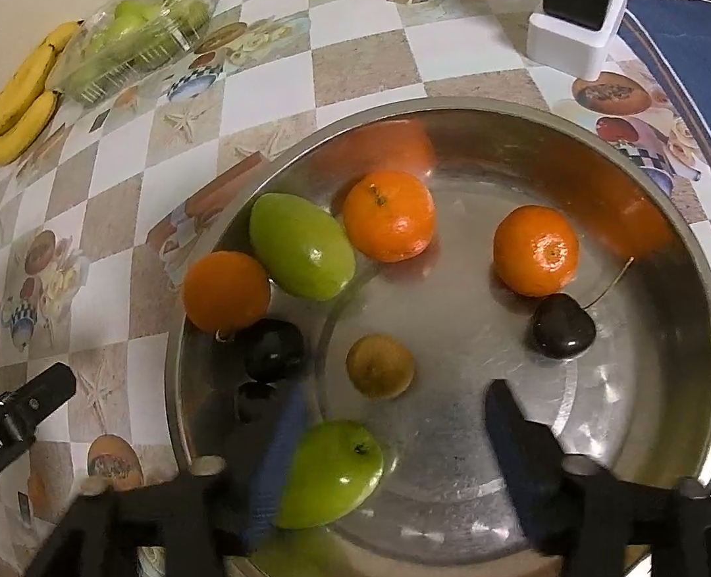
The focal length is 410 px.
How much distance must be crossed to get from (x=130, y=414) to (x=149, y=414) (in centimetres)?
1.7

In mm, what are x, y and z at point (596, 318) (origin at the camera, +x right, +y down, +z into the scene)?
(106, 13, 155)

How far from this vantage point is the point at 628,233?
0.486ft

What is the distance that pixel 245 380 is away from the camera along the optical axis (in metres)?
0.183

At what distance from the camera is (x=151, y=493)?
7.1 centimetres

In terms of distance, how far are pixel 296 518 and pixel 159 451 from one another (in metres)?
0.099

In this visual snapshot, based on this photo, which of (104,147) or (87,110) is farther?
(87,110)

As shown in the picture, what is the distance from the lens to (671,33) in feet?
0.613

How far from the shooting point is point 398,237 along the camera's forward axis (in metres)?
0.164

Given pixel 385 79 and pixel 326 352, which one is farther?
pixel 385 79

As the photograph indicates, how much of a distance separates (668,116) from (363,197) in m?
0.193

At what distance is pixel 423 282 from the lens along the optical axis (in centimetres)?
18.1

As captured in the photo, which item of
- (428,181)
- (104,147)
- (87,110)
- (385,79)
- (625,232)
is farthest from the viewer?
(87,110)

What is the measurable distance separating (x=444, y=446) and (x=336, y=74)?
22.6cm

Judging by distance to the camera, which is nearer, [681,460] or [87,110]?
[681,460]

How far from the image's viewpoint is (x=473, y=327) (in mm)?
170

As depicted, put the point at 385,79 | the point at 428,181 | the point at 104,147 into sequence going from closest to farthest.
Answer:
1. the point at 428,181
2. the point at 385,79
3. the point at 104,147

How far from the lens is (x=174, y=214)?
0.771 feet

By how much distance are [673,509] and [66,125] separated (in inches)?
20.47

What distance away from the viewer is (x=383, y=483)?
6.28 inches

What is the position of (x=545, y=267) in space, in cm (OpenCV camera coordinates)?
(7.3, -0.8, 14.4)

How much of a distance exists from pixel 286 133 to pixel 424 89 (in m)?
0.087

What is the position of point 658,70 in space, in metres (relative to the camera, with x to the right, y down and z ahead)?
(0.196, -0.146, 0.182)
